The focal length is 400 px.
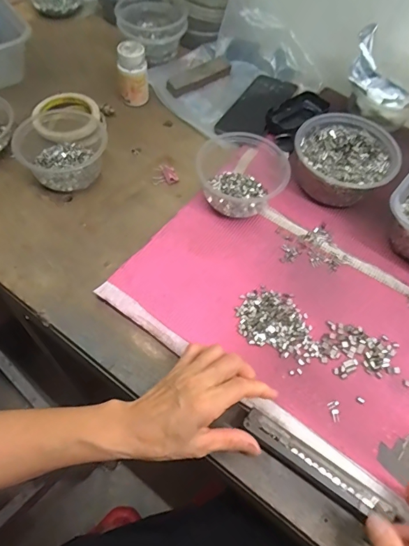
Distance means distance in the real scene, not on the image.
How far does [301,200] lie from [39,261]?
0.349m

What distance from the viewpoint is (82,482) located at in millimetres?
975

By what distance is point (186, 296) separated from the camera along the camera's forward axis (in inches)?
18.52

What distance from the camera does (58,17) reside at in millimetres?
784

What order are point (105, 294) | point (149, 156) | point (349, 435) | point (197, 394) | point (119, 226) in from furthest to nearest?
point (149, 156)
point (119, 226)
point (105, 294)
point (349, 435)
point (197, 394)

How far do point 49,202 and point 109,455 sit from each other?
13.16 inches

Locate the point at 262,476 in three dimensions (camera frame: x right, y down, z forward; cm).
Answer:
(5.6, 19.6, 39.0)

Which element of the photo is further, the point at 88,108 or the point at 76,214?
the point at 88,108

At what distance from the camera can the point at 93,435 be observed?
0.363 m

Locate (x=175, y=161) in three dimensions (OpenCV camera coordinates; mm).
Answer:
(-42, -161, 586)

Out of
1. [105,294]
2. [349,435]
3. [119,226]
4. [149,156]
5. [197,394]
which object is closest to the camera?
[197,394]

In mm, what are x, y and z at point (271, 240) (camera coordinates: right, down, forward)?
(86, -42, 518)

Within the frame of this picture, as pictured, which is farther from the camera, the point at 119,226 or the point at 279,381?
the point at 119,226

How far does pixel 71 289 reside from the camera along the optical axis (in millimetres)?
481

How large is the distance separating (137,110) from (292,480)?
1.834 feet

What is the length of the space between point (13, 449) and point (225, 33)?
681 millimetres

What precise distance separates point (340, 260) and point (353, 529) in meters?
0.289

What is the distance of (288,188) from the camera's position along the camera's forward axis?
0.553 meters

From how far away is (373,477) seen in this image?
1.261 ft

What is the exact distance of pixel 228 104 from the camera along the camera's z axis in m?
0.666

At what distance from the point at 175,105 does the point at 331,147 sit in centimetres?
26.0

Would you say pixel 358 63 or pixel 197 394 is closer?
pixel 197 394

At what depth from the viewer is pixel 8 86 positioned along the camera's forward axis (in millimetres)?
657
